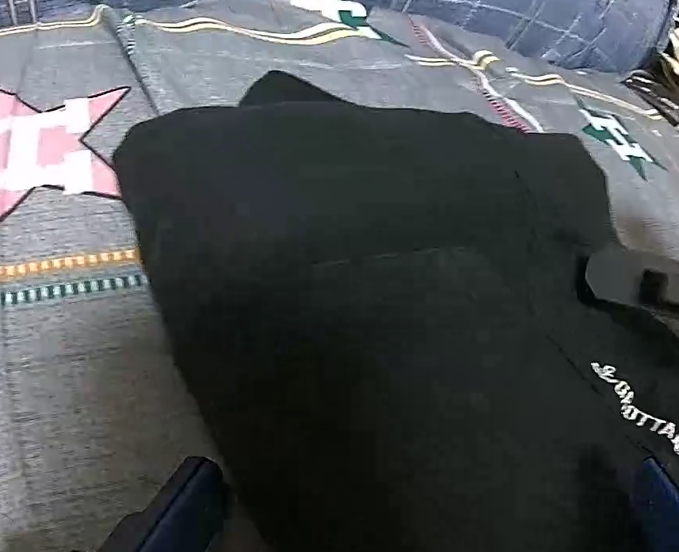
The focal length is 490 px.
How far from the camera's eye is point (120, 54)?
20.9 cm

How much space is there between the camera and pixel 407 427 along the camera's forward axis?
0.096 meters

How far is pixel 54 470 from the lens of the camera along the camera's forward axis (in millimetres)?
100

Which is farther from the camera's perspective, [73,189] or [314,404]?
[73,189]

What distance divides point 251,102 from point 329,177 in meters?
0.070

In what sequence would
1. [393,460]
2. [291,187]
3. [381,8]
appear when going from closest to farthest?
1. [393,460]
2. [291,187]
3. [381,8]

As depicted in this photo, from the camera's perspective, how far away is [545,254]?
13.8 cm

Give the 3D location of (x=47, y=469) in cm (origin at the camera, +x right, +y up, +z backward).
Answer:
(-7.5, -4.5, -10.0)

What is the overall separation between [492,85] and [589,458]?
10.67 inches

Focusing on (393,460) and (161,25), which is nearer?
(393,460)

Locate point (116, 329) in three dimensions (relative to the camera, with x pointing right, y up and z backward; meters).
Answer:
(-0.063, -0.013, -0.127)

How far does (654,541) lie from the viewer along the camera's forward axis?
77mm

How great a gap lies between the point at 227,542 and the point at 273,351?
0.164 ft

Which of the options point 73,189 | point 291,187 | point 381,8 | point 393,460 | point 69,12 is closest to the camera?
point 393,460

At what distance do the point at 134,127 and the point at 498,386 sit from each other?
123 mm

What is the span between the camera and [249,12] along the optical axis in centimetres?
28.3

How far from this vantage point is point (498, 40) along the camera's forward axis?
1.333ft

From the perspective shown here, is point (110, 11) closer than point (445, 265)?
No

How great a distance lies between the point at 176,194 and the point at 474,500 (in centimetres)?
9.9

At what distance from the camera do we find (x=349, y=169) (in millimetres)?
122

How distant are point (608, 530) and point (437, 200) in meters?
0.094

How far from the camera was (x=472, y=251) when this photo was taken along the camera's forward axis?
0.124m

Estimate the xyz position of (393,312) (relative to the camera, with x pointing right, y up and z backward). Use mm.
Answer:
(12, -8, -106)
